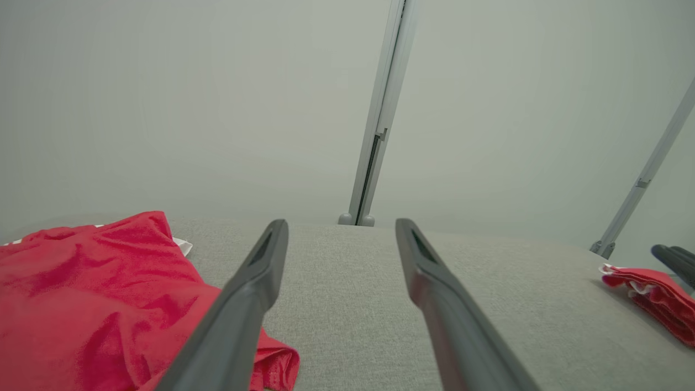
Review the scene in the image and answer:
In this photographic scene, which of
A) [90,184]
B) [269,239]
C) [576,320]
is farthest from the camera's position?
[90,184]

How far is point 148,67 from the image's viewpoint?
589 mm

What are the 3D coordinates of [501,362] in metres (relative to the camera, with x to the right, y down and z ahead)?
(0.031, 0.034, 0.052)

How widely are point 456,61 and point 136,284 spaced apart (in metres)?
0.79

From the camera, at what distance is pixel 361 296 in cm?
29.4

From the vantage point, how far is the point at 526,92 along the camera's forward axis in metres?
0.76

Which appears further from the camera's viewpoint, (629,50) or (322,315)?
(629,50)

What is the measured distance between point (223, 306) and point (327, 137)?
2.221 ft

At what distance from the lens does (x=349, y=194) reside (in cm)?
79.1

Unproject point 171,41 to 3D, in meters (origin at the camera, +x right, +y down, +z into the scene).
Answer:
(-0.376, -0.331, 0.580)

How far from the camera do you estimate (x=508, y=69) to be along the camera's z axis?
28.69 inches

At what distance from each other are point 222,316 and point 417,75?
0.75 m

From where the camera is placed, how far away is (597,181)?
0.91m

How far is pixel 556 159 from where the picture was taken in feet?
2.81

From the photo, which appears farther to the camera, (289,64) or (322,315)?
(289,64)

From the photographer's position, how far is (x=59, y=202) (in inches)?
25.84

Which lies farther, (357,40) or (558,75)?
(558,75)

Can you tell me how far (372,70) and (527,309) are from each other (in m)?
0.59

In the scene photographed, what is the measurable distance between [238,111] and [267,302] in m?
0.67

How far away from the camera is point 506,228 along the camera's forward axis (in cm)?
92.6

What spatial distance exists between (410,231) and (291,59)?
65.1 cm

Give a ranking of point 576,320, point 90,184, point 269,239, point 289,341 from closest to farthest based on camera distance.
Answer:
point 269,239
point 289,341
point 576,320
point 90,184

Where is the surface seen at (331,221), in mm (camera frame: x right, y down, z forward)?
(-48, 81, 812)
